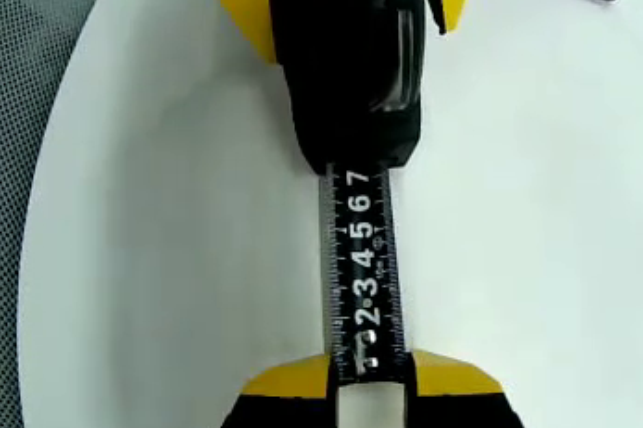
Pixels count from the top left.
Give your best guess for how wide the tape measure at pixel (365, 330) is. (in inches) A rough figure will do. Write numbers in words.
one inch
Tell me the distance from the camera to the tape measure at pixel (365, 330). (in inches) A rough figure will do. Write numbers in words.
five inches
